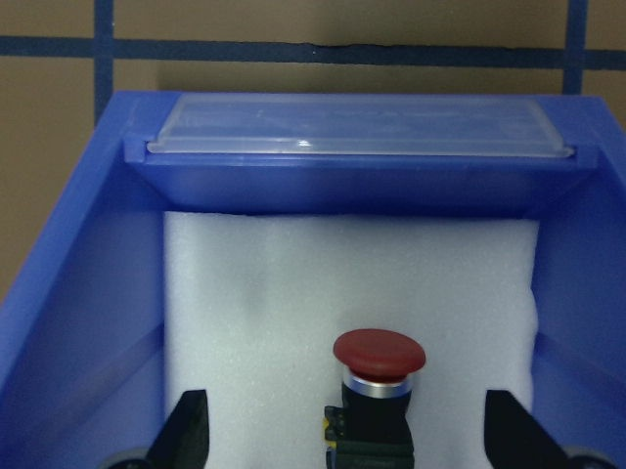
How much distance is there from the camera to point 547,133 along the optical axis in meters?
0.172

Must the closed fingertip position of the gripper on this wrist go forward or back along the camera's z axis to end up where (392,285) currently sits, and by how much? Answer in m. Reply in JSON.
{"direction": "forward", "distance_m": 0.048}

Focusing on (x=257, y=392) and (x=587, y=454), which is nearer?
(x=587, y=454)

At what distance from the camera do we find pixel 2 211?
0.777 ft

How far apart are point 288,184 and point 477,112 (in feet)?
0.263

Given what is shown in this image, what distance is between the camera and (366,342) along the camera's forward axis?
189 mm

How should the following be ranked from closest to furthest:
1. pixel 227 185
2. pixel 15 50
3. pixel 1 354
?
pixel 1 354 → pixel 227 185 → pixel 15 50

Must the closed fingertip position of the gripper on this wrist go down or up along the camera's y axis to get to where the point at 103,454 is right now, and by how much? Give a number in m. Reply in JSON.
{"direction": "down", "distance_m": 0.020}

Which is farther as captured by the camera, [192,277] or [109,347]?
[192,277]

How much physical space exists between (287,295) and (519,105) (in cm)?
12.7

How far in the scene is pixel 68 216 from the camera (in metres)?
0.144

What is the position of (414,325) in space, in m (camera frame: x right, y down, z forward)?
(0.046, 0.041, 0.210)

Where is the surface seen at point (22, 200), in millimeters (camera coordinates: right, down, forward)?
(-153, -19, 236)

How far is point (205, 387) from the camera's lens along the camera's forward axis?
213mm

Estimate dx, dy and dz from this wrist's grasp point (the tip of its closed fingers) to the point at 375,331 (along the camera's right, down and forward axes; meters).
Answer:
(0.014, -0.015, 0.040)

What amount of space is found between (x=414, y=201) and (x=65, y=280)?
0.135m

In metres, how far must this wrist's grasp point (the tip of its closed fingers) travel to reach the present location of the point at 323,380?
0.054

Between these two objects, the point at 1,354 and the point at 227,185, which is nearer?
the point at 1,354

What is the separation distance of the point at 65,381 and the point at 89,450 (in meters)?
0.033

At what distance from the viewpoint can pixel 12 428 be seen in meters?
0.112

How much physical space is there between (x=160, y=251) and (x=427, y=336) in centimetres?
12.8

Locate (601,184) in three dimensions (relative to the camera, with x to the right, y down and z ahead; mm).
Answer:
(103, -19, 163)

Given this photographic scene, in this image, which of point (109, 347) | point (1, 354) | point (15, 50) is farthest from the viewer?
point (15, 50)

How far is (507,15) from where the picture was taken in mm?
226

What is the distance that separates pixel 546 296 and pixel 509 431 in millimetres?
91

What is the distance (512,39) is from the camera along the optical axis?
8.92 inches

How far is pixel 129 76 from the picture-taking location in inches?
9.05
